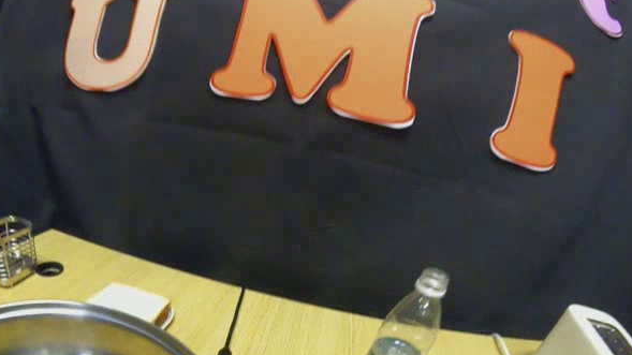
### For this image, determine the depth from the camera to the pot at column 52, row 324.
21.3 cm

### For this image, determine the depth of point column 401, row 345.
29.2 cm

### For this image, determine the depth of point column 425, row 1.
51.8 cm

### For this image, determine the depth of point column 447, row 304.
63.8 cm

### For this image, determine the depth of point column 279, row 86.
56.8 cm

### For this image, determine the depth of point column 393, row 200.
60.9 cm

